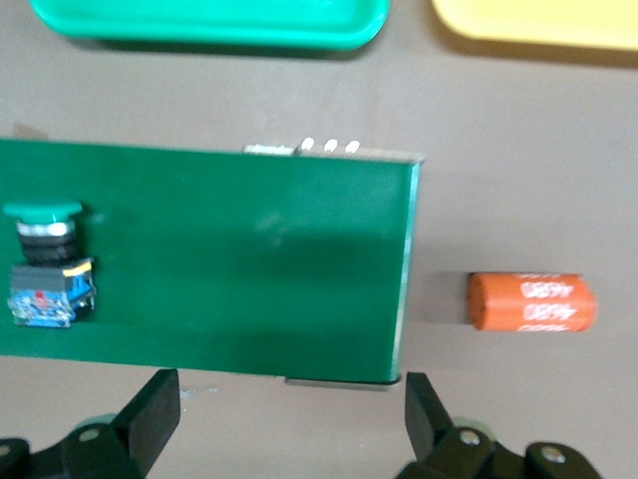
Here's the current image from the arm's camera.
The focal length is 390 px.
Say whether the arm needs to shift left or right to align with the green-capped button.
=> Measured against the claw, the green-capped button lies left.
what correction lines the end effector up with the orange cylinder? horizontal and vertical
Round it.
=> Relative to where the gripper currently aims, the orange cylinder lies 6 inches right and 0 inches up.
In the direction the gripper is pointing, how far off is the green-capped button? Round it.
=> Only counting the approach direction, the green-capped button is forward of the fingertip plane by 3 inches.
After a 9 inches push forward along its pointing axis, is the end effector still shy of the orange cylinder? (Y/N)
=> N
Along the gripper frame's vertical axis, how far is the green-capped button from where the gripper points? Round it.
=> In the eye-in-hand camera, the up/down gap between the gripper's aim and the green-capped button is 3 inches up.
